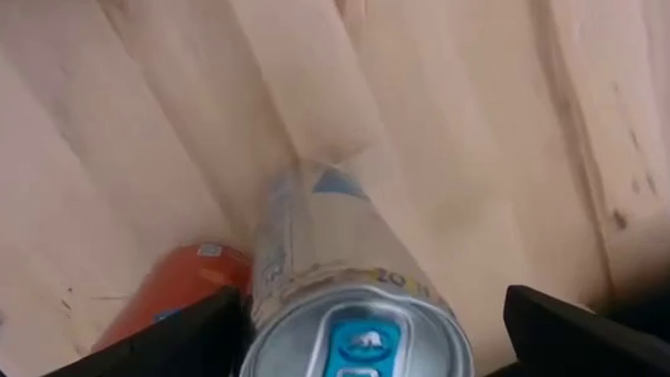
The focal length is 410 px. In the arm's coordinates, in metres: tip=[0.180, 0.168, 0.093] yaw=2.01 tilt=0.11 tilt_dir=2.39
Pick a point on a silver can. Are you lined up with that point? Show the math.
Silver can: pixel (358, 371)
Going straight down, the gripper lands at: (379, 300)
Error right in the picture ≈ -0.008 m
Error up in the picture ≈ -0.006 m
Picture right, in the arm's axes = (cos(yaw), sin(yaw)) = (cos(2.01), sin(2.01)) = (-0.425, 0.905)
Picture up, in the arm's axes = (-sin(yaw), cos(yaw)) = (-0.905, -0.425)
Move = error right × picture right + error up × picture up = -0.008 × (-0.425, 0.905) + (-0.006) × (-0.905, -0.425) = (0.009, -0.005) m
Target = tip + move = (0.180, 0.168) + (0.009, -0.005) = (0.189, 0.163) m
Distance to move = √(0.009² + (-0.005)²) = 0.010 m
Lined up (within 0.02 m)? 0.010 < 0.02, so yes
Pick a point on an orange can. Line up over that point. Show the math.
Orange can: pixel (204, 267)
Going straight down, the gripper lands at: (379, 300)
Error right in the picture ≈ -0.063 m
Error up in the picture ≈ -0.022 m (measured in the arm's xy plane; from this camera angle, the point appears above the landing spot)
Picture right, in the arm's axes = (cos(yaw), sin(yaw)) = (cos(2.01), sin(2.01)) = (-0.425, 0.905)
Picture up, in the arm's axes = (-sin(yaw), cos(yaw)) = (-0.905, -0.425)
Move = error right × picture right + error up × picture up = -0.063 × (-0.425, 0.905) + (-0.022) × (-0.905, -0.425) = (0.047, -0.048) m
Target = tip + move = (0.180, 0.168) + (0.047, -0.048) = (0.227, 0.120) m
Distance to move = √(0.047² + (-0.048)²) = 0.067 m
Lined up to begin with (within 0.02 m)? 0.067 ≥ 0.02, so no
